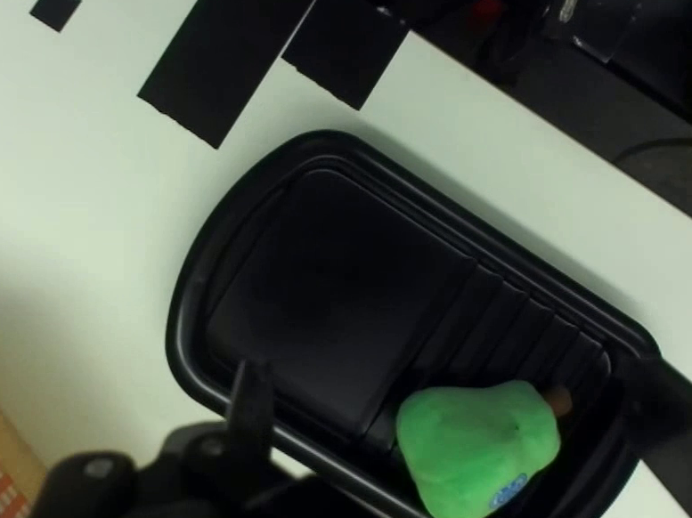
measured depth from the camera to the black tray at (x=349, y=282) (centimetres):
36.0
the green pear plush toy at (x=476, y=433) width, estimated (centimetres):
7.9
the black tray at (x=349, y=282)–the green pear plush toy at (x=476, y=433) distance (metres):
0.105
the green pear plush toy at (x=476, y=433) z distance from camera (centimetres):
31.6
